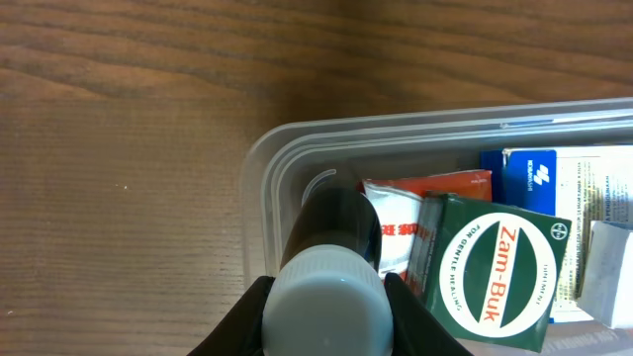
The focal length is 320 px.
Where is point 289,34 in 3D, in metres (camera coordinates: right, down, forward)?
(-0.019, -0.091, 0.203)

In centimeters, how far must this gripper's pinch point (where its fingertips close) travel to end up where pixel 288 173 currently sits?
11.7

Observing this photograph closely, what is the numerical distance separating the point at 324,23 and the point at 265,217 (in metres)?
0.13

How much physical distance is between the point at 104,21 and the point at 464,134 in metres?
0.24

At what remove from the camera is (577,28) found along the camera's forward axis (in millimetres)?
215

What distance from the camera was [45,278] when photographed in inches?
7.68

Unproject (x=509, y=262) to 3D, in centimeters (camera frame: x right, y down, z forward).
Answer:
(9.1, 4.0, 15.2)

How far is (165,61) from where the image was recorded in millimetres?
198

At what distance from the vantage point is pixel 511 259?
0.15 metres

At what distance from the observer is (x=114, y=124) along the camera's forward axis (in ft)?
0.65

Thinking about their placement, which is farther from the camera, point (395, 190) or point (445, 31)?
point (445, 31)

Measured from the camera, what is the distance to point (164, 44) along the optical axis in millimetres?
198

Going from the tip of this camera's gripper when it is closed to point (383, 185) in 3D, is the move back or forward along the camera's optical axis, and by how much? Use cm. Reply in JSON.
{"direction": "forward", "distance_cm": 8.1}

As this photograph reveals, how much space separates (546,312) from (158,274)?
0.707 ft

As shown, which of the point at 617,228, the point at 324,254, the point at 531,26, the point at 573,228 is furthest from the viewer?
the point at 531,26

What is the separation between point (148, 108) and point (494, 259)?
0.691 feet

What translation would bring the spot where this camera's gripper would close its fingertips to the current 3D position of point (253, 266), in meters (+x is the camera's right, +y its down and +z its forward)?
(-0.041, 0.022, 0.109)

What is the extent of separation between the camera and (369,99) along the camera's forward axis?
20.7 cm

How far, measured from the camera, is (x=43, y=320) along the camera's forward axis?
196 millimetres

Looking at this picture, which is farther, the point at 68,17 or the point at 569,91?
the point at 569,91

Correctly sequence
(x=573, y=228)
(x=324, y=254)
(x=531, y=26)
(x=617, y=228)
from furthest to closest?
(x=531, y=26), (x=573, y=228), (x=617, y=228), (x=324, y=254)

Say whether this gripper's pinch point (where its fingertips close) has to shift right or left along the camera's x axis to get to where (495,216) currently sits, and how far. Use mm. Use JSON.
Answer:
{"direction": "right", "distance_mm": 84}

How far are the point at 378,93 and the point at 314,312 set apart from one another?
0.535 ft

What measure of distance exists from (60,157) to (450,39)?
10.14 inches

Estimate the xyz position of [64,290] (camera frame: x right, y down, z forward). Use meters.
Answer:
(-0.157, 0.069, 0.196)

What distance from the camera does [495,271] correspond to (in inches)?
5.94
